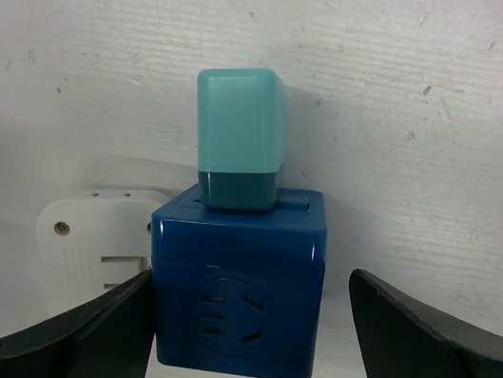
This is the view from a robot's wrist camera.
Operator: How do I get the teal plug at (x=241, y=100) to the location of the white plug at (x=93, y=235)? Answer in camera directions: left/right, up/down, forward/back.
Robot: 0.077m left, 0.042m down and 0.070m forward
Operator: In terms of the image's left and right, which way does the blue socket cube at (x=239, y=275) go to reach the white plug at (x=93, y=235)?
Robot: Left
Operator: The white plug at (x=93, y=235) is the target. Does the blue socket cube at (x=239, y=275) need to go farther from the camera or closer to it to reach it? Answer with one word.
Robot: Farther
Operator: Assuming the blue socket cube at (x=239, y=275) stays put, should the teal plug at (x=241, y=100) be carried down or up in the picture to reach it?
Robot: Down
